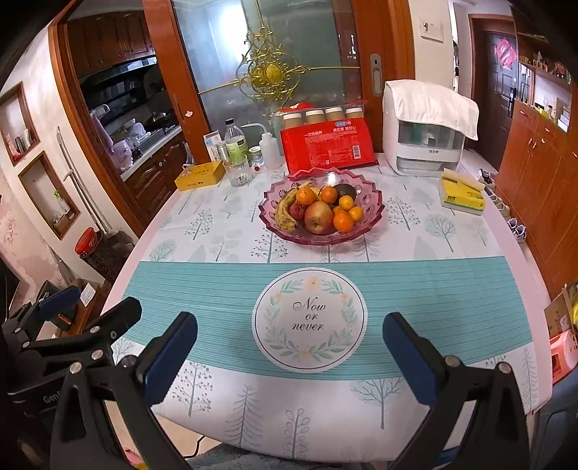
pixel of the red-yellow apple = (318, 217)
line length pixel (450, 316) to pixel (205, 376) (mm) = 453
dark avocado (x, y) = (343, 189)
